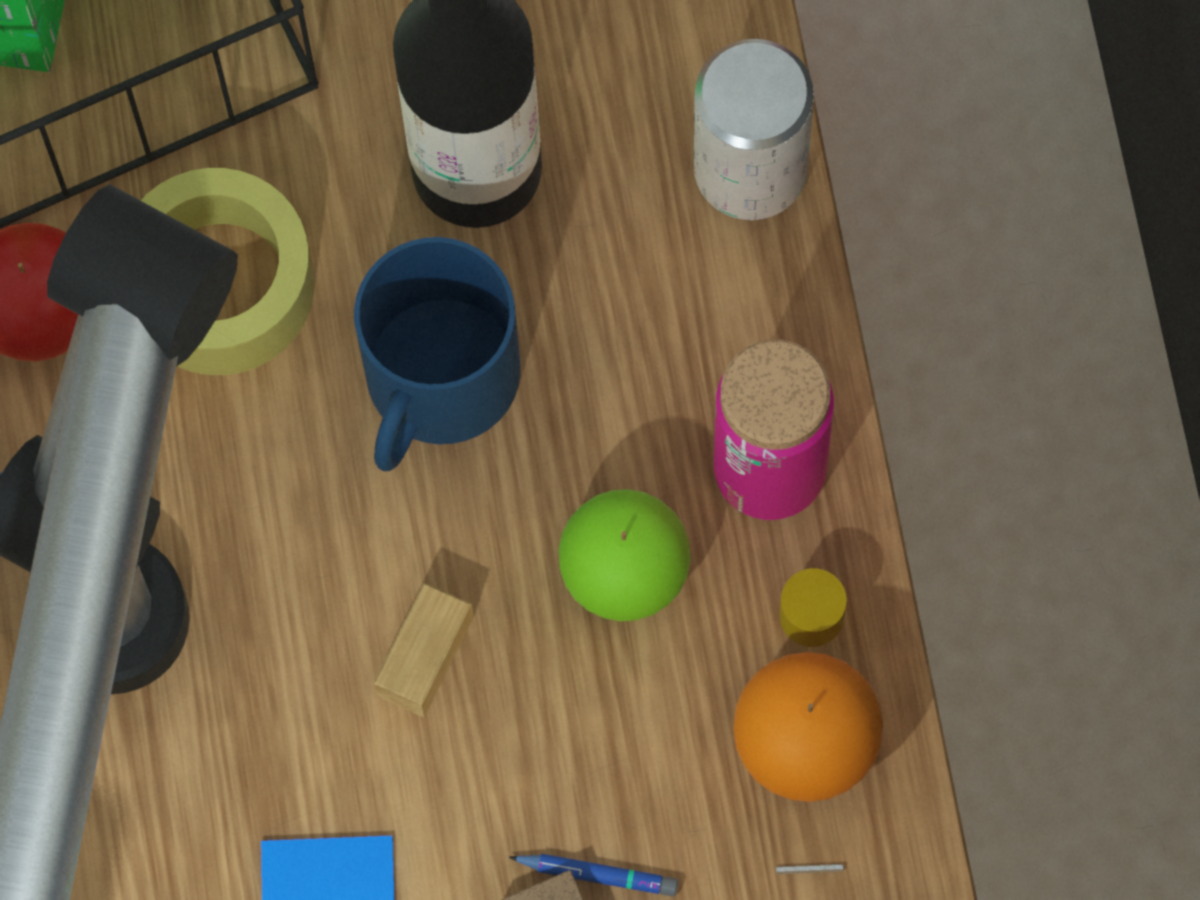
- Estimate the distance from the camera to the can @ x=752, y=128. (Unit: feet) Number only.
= 8.3
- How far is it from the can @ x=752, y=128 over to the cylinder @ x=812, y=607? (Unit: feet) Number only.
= 0.9
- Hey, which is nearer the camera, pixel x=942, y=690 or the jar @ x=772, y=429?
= jar @ x=772, y=429
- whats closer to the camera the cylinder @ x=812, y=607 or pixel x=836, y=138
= cylinder @ x=812, y=607
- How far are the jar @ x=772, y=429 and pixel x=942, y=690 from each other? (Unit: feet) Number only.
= 2.6
